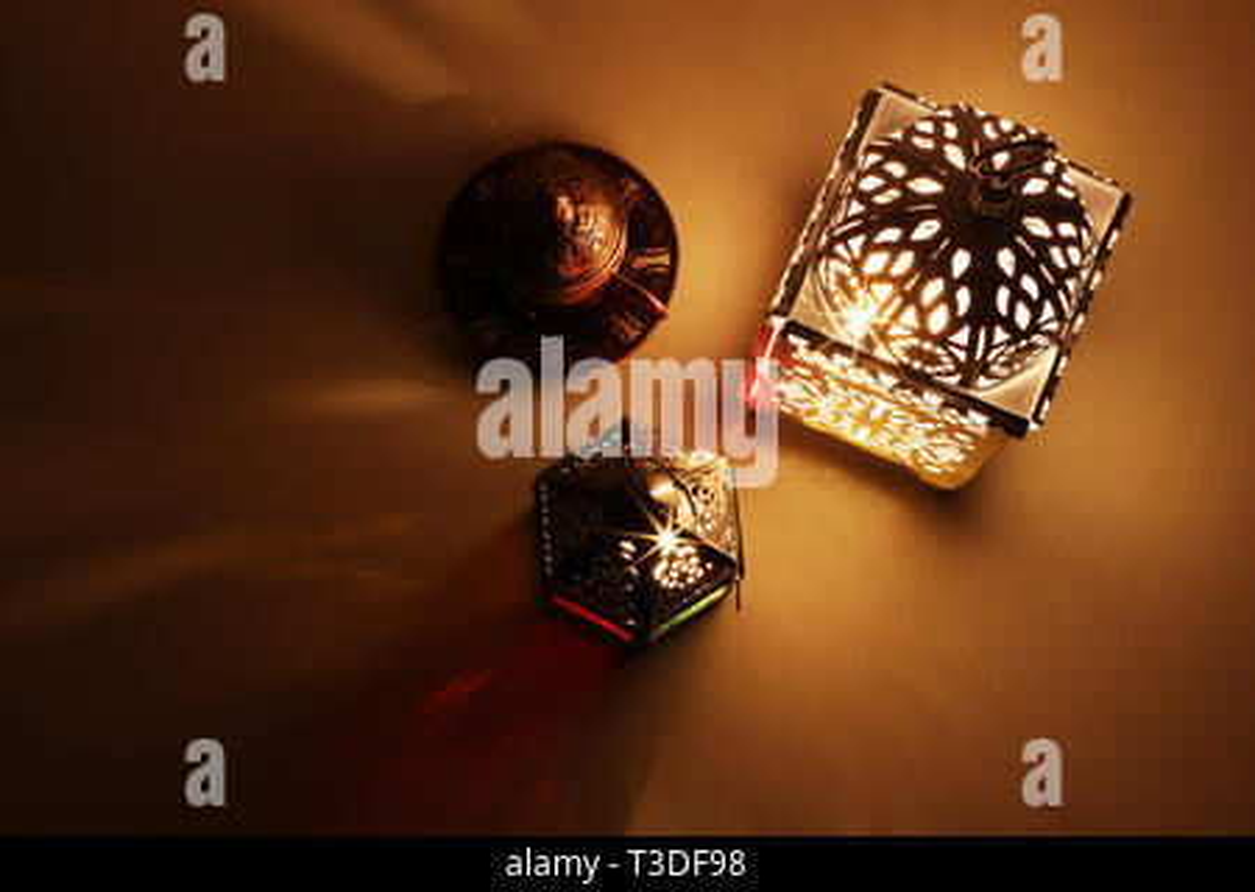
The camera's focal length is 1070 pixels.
Say the depth of the square moroccan lantern seen at x=938, y=285. Answer in a sentence. Answer: In this image, the depth of the square moroccan lantern seen at x=938, y=285 is roughly 16 inches.
Width across the square moroccan lantern seen at x=938, y=285, please. Answer in a sentence. Answer: The square moroccan lantern seen at x=938, y=285 has a width of 5 inches.
Please check if the bronze lid seen at x=556, y=255's width goes beyond 8.8 inches. Answer: No.
I want to know how far the bronze lid seen at x=556, y=255 is from the camera. Answer in a sentence. Answer: The range from the camera to the bronze lid seen at x=556, y=255 is 19 inches.
